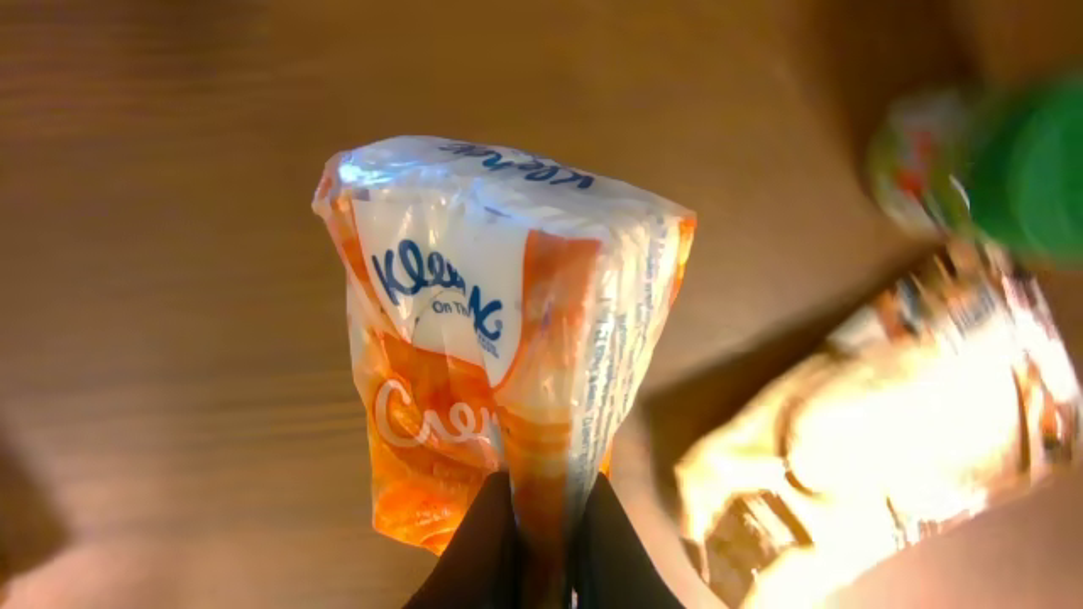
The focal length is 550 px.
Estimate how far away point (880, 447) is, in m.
0.292
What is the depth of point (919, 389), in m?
0.284
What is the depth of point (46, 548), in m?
0.311
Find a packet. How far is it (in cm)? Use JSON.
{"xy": [911, 428], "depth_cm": 29.0}
